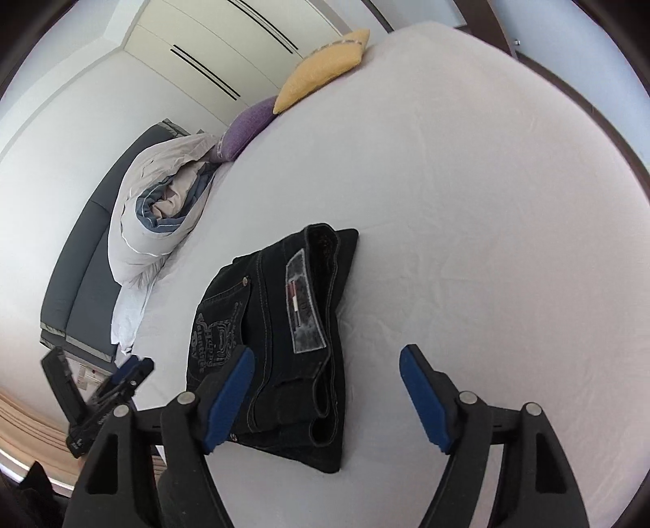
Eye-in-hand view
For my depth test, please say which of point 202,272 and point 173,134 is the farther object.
Point 173,134
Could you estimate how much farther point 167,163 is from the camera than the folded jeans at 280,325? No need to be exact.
56 cm
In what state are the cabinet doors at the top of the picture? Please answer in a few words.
They are shut.
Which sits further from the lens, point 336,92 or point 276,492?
Point 336,92
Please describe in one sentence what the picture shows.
The picture shows a tilted view of a bed with a pale sheet, on which a folded black denim garment lies in front of a gripper with blue pads, with pillows, bunched bedding, a dark headboard and cream cabinets beyond.
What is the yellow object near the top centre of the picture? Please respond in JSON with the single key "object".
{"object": "pillow"}
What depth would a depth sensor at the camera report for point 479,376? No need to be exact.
12 cm
